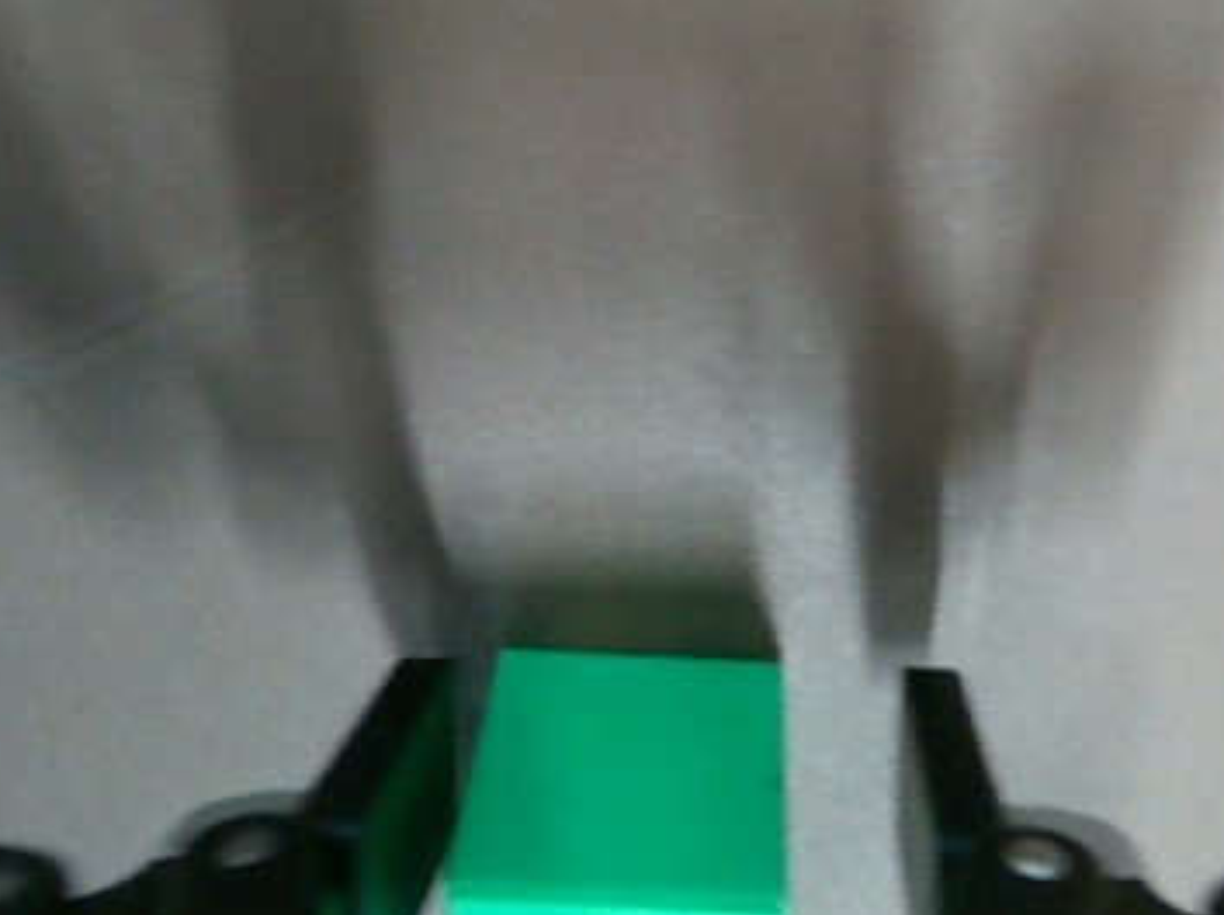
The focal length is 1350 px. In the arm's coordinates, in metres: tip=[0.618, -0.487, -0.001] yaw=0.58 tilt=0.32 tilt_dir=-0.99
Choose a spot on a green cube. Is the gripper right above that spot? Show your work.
Green cube: pixel (625, 861)
Where the gripper would land: (675, 793)
Gap right in the image ≈ -0.003 m
Gap up in the image ≈ 0.016 m (measured parallel to the ground, though from here the point appears below the landing spot)
Image right, in the arm's axes = (cos(yaw), sin(yaw)) = (cos(0.58), sin(0.58)) = (0.836, 0.548)
Image up, in the arm's axes = (-sin(yaw), cos(yaw)) = (-0.548, 0.836)
Move = gap right · image right + gap up · image up = -0.003 · (0.836, 0.548) + 0.016 · (-0.548, 0.836) = (-0.011, 0.012) m
New position = tip + move = (0.618, -0.487) + (-0.011, 0.012) = (0.607, -0.475) m
Distance to move = √((-0.011)² + 0.012²) = 0.016 m
Lined up (within 0.02 m)? 0.016 < 0.02, so yes
